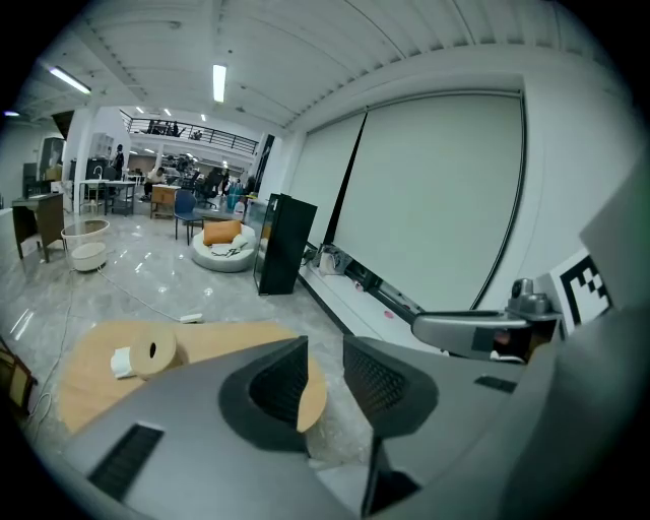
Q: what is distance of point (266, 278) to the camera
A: The depth is 150.1 centimeters.
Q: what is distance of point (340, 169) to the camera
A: The depth is 187.7 centimeters.
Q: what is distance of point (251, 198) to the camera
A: The depth is 437.6 centimeters.
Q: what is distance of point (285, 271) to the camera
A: The depth is 158.8 centimeters.
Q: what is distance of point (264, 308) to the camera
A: The depth is 138.7 centimeters.
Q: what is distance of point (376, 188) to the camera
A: The depth is 144.9 centimeters.
